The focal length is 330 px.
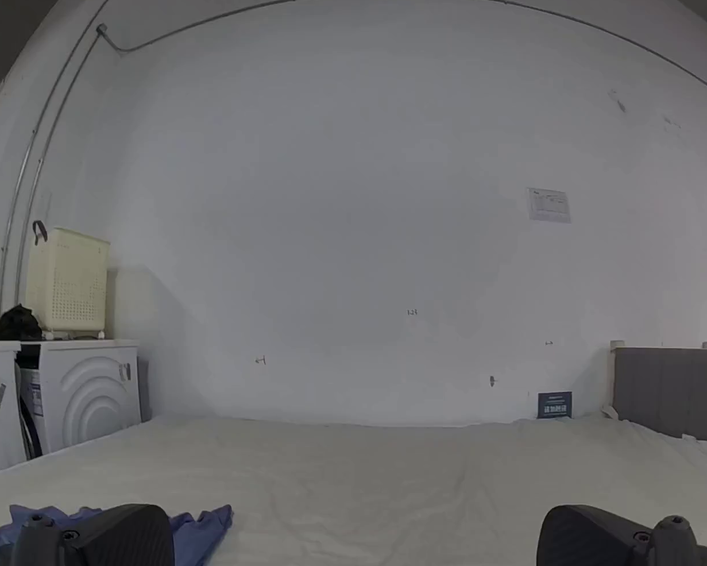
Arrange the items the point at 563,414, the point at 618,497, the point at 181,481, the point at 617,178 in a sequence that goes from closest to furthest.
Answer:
the point at 618,497, the point at 181,481, the point at 563,414, the point at 617,178

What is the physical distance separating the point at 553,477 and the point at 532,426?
1.677ft

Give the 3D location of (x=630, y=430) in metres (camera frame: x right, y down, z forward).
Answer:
(0.979, 0.456, 0.788)

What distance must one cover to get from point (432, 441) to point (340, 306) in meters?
0.648

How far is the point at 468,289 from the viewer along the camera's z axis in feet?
4.282

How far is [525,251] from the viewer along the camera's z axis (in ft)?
4.307

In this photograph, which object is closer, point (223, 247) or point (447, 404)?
point (447, 404)

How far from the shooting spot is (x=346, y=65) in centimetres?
158.0

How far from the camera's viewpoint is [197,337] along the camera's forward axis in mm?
1385

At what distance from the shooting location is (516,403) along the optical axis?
3.924ft

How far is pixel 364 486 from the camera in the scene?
24.23 inches

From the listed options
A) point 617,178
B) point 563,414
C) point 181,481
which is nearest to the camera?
point 181,481

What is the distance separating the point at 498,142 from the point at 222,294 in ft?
4.825

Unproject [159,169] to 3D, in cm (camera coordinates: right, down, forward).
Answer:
(-106.0, -68.2, 158.2)

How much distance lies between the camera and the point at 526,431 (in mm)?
995

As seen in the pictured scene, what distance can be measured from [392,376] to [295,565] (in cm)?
96.0

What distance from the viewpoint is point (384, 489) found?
59.9 cm

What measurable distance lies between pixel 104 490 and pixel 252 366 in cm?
87.6

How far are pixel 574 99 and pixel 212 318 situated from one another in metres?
2.251

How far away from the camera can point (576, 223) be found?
131.5 centimetres

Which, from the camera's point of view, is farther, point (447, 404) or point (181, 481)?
point (447, 404)

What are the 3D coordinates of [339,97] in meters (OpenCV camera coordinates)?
(-0.070, -0.958, 1.537)

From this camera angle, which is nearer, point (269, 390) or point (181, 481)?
point (181, 481)
